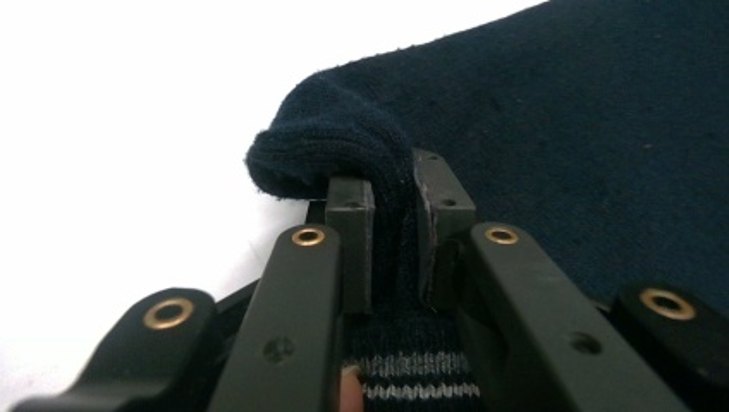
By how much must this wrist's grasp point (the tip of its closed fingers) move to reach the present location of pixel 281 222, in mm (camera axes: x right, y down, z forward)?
(-30, 9, 6)

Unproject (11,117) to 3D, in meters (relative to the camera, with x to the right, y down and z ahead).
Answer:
(-0.123, -0.031, 0.129)

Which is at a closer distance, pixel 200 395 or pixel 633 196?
pixel 200 395

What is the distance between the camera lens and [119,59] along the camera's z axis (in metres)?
0.147

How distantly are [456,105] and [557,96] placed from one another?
5.3 centimetres

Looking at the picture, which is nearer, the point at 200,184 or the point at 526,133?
the point at 200,184

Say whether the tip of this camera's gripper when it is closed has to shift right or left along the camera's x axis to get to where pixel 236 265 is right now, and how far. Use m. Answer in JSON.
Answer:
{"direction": "left", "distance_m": 0.042}

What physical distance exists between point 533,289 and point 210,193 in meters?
0.097

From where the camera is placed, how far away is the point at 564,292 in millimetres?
65

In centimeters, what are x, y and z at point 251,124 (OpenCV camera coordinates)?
(-4.1, -3.0, 13.5)

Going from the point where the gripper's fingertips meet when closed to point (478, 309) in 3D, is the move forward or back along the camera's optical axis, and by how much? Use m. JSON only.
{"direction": "back", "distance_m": 0.029}

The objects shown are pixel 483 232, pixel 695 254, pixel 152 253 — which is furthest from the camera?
pixel 695 254

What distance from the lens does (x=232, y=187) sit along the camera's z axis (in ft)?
0.395

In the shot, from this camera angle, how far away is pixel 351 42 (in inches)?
6.39

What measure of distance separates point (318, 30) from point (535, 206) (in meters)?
0.121

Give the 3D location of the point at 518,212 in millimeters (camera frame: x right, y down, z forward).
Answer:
(62, 2, 151)

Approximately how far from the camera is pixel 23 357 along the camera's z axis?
92mm

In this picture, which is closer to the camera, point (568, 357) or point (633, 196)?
point (568, 357)

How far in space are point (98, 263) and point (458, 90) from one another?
14.9cm

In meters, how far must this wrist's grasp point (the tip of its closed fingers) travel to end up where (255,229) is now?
0.040

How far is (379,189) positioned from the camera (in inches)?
4.14

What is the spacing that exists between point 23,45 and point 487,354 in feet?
0.653

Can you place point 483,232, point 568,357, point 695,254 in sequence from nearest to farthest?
point 568,357 < point 483,232 < point 695,254

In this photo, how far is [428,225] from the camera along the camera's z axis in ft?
0.299

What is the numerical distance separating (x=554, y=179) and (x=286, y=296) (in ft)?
0.457

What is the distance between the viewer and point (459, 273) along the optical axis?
0.089 meters

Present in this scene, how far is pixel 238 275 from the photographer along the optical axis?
0.349ft
